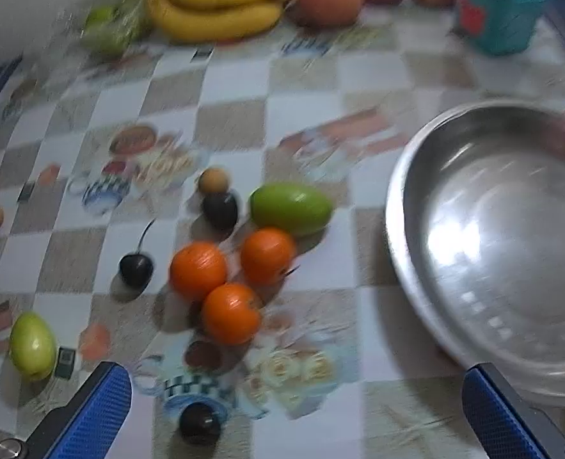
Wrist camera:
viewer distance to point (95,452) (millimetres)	79
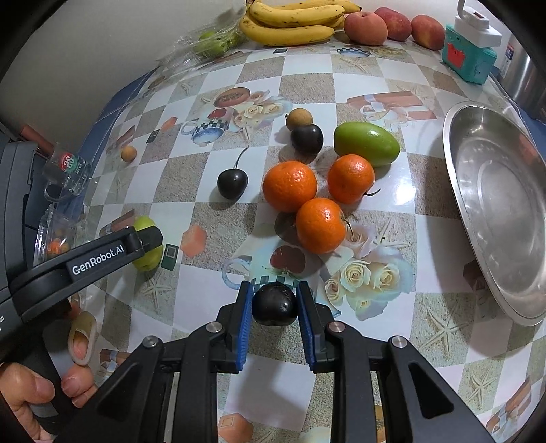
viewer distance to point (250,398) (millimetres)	133
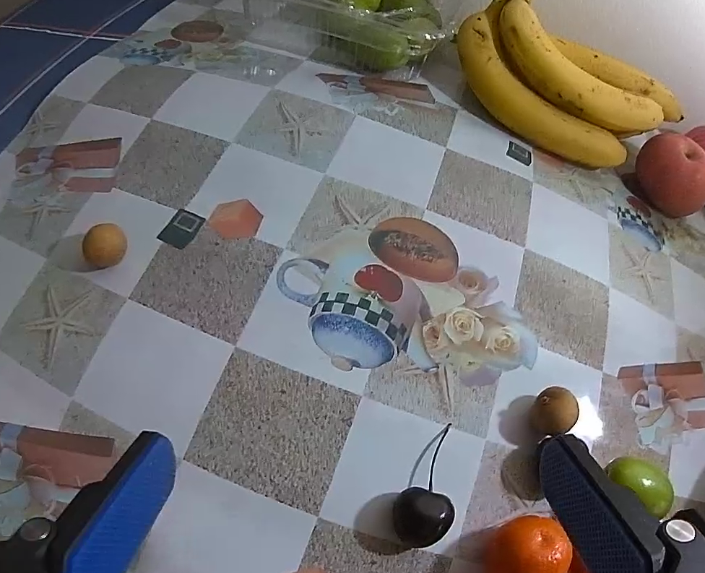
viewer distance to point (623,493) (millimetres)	77
